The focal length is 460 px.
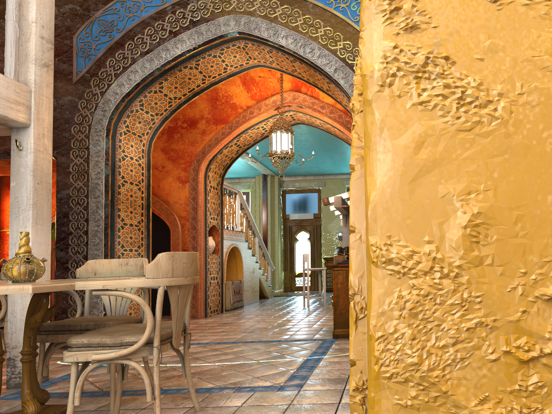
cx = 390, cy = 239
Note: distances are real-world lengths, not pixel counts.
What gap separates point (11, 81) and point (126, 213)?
2.99 meters

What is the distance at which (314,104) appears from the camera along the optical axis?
9684 mm

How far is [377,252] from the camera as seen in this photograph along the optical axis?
1.98ft

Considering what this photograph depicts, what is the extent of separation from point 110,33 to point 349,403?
647 cm

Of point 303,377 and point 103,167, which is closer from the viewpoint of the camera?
point 303,377

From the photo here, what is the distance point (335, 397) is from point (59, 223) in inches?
210

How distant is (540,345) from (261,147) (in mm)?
13470

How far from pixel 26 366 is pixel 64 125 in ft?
16.3

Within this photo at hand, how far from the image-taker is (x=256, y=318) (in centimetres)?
919

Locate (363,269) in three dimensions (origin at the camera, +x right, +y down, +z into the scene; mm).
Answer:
(-33, 43, 678)

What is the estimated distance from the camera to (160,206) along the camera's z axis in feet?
31.9

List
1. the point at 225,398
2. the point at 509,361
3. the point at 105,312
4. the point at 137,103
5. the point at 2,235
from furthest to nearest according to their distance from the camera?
the point at 2,235 > the point at 137,103 > the point at 105,312 > the point at 225,398 > the point at 509,361

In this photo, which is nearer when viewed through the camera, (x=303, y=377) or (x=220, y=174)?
(x=303, y=377)

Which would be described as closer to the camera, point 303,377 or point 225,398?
point 225,398

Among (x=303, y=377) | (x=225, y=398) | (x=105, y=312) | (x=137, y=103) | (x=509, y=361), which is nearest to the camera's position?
(x=509, y=361)

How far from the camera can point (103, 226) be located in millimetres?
6401

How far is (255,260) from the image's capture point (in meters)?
13.3

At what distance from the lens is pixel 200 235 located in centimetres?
961

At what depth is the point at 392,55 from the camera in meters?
0.61

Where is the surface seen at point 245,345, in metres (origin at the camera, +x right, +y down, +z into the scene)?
(-1.88, 1.41, 6.16)

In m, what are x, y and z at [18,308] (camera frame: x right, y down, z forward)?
(-3.45, 0.64, 4.32)

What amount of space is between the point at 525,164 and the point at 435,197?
0.13 meters

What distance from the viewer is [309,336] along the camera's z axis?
675cm
